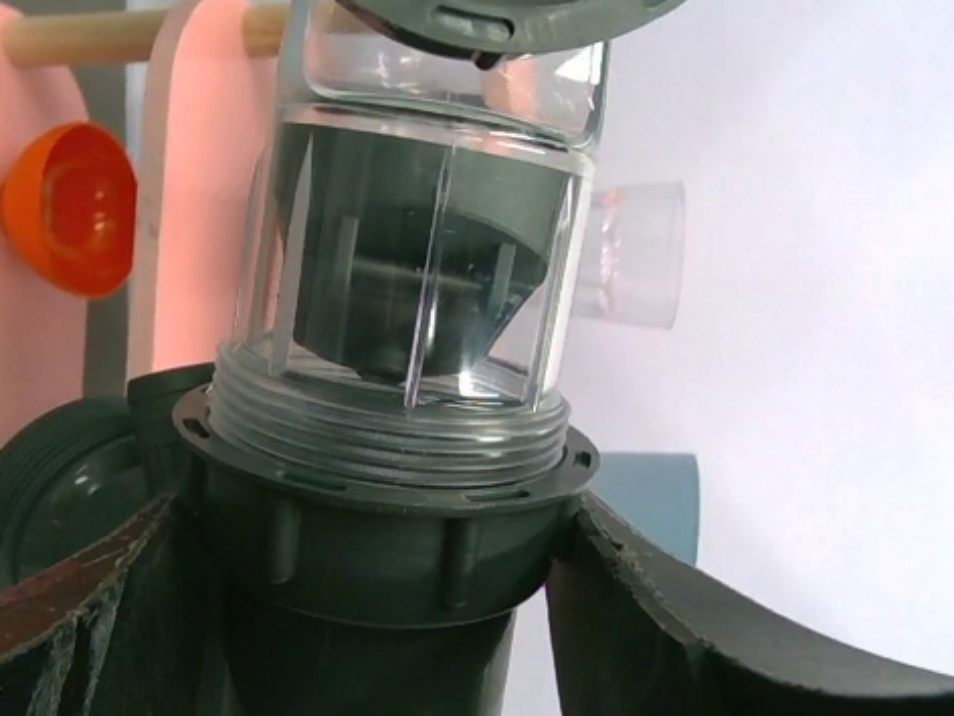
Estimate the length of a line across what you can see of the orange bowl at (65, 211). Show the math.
Actual size ~ 10.4 cm
Edge pixels: (66, 124), (66, 292)
Size in pixels = 292 - 124 = 168 px
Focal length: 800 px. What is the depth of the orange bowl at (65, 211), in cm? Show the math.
Distance = focal length * actual size / size in pixels = 800 * 10.4 / 168 = 49.5 cm
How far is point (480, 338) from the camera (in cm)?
11.3
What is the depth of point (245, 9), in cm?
46.7
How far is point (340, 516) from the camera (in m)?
0.105
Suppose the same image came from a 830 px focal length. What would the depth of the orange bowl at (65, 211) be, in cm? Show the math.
Distance = focal length * actual size / size in pixels = 830 * 10.4 / 168 = 51.4 cm
